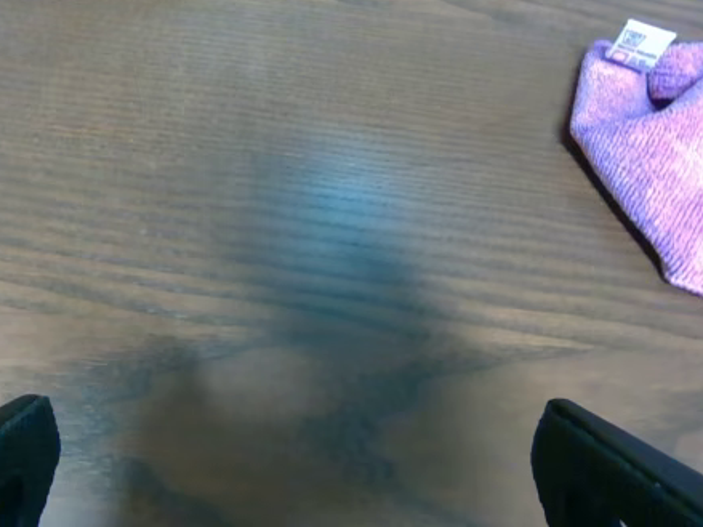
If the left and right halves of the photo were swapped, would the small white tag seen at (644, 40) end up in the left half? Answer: yes
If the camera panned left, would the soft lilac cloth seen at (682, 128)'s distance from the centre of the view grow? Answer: yes
